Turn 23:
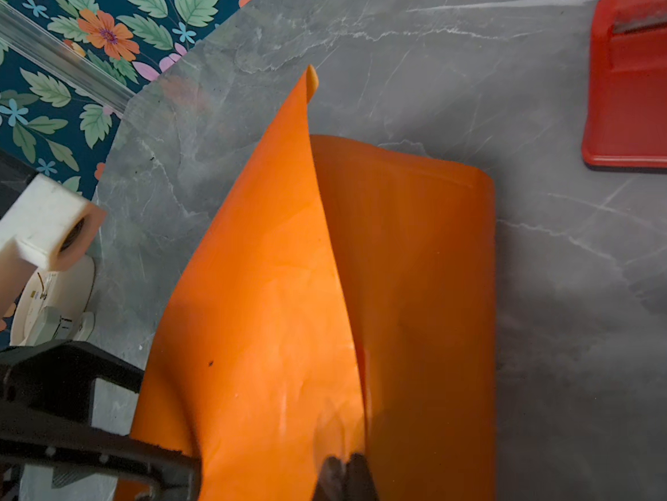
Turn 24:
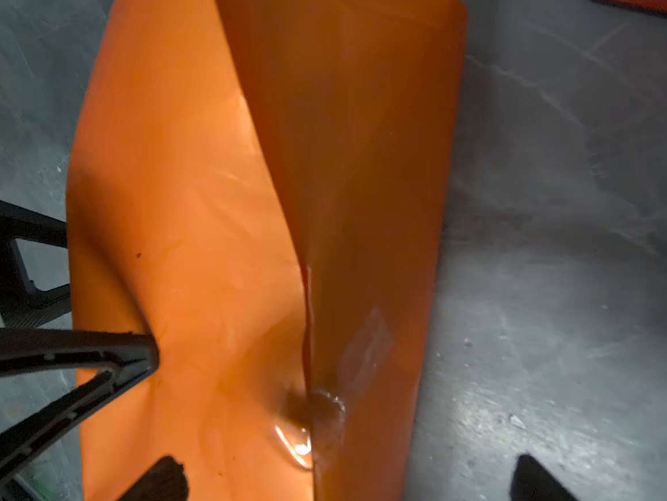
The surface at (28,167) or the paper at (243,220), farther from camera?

surface at (28,167)

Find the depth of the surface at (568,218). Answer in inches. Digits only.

5.4

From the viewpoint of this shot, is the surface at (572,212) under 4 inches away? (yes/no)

No.

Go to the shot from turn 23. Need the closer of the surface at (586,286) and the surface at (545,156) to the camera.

surface at (586,286)

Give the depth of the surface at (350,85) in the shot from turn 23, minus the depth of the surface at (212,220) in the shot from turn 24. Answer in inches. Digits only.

7.3

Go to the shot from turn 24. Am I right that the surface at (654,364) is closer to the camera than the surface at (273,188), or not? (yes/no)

No.

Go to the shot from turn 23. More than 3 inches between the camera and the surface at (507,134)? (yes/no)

Yes.

